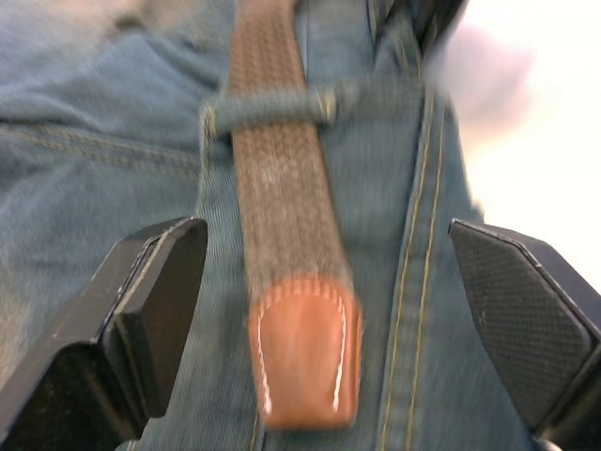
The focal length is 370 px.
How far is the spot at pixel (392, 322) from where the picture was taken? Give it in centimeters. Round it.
11
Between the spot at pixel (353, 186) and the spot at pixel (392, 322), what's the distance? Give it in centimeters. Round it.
5
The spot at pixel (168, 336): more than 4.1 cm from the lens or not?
yes
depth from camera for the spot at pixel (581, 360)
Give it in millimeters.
57
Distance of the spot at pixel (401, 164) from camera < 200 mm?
yes
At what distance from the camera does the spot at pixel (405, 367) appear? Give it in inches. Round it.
4
